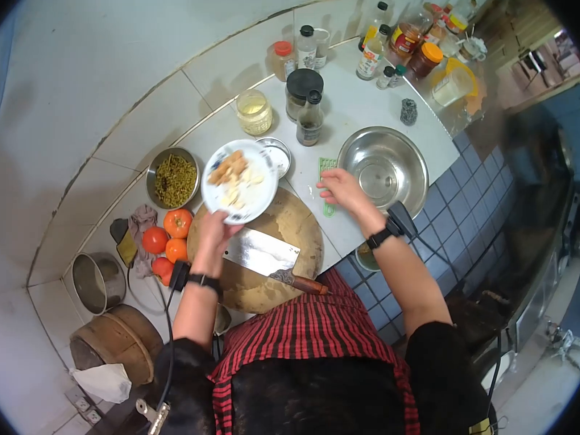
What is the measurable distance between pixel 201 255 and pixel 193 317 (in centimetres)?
12.4

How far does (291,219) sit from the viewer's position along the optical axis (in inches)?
22.99

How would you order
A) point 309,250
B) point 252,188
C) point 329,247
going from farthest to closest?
1. point 329,247
2. point 309,250
3. point 252,188

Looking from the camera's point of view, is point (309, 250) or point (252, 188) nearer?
point (252, 188)

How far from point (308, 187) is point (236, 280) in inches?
13.29

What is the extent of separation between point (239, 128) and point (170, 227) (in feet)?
1.259

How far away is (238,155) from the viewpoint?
499 millimetres

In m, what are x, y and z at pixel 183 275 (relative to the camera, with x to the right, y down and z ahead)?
(-0.214, 0.117, 0.401)

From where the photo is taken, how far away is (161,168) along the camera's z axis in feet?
1.975

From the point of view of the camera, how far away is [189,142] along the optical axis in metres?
0.669

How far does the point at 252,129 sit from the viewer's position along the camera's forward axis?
1.887ft

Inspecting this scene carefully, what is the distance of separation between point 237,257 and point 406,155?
0.565 meters

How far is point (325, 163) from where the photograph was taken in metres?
0.628

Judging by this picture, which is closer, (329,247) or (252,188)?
(252,188)

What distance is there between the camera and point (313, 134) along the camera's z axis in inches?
22.07

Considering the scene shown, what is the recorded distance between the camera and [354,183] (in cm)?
43.0

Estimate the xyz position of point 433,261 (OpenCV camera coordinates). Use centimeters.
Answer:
(113.0, 34.7, 146.6)

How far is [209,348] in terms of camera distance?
1.151ft

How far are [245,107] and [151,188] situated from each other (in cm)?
37.7

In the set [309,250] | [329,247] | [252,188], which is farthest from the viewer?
[329,247]

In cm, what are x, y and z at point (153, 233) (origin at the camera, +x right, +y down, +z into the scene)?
(-41.3, 4.9, 58.4)

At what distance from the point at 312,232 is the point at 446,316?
385mm

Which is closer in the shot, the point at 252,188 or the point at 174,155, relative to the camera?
the point at 252,188
